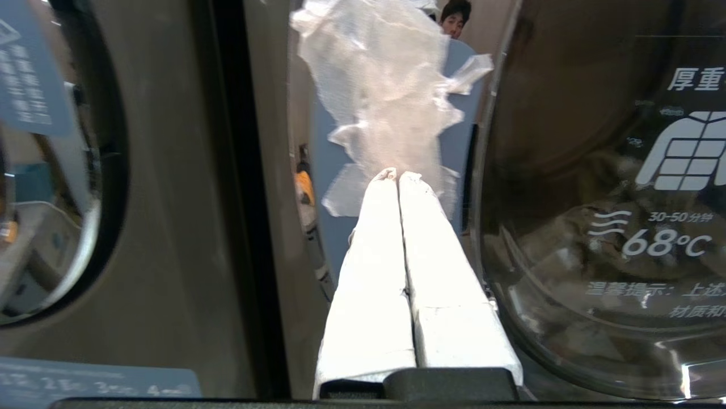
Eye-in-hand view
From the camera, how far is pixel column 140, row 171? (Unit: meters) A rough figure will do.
About 0.33 meters from the camera.
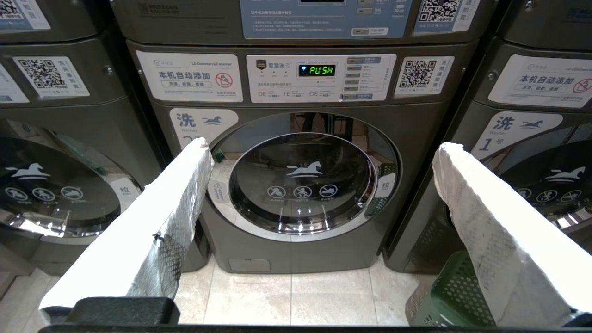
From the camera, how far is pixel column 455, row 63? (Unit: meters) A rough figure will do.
About 0.59 meters from the camera.
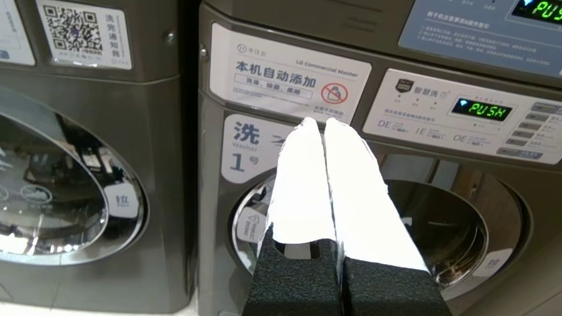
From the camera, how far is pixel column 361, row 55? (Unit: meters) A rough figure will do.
About 0.45 meters from the camera.
